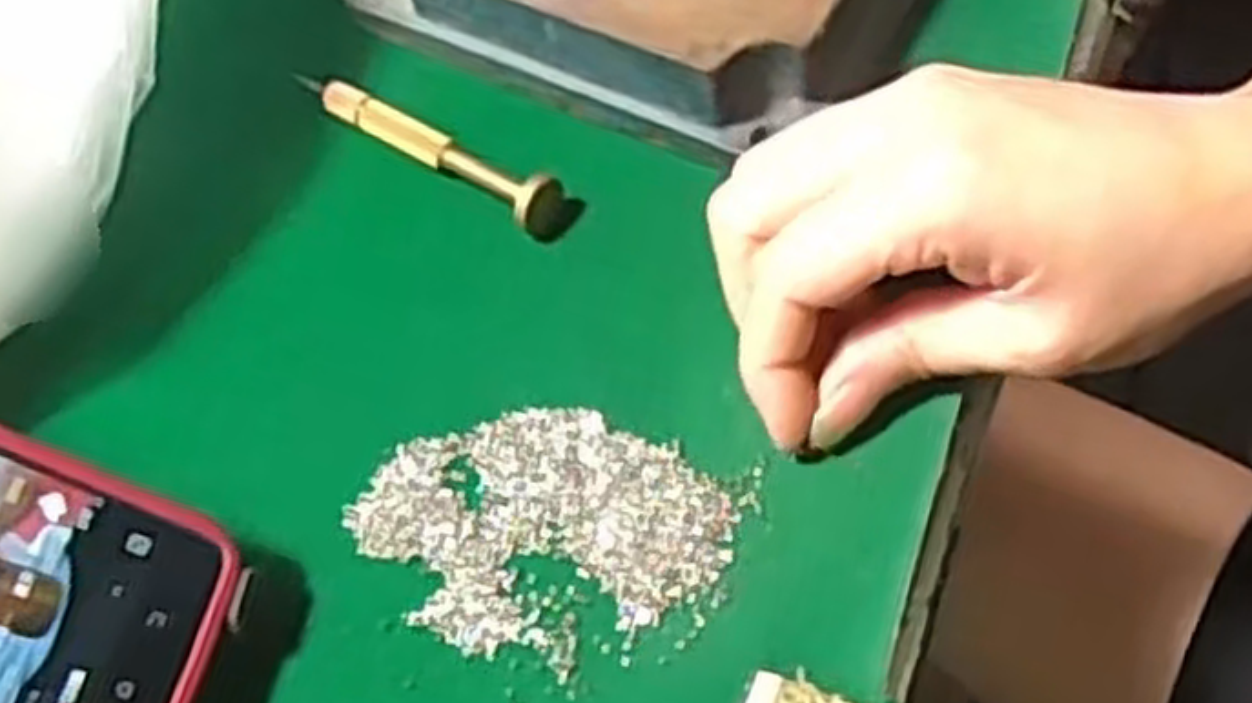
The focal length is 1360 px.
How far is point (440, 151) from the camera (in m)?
0.348
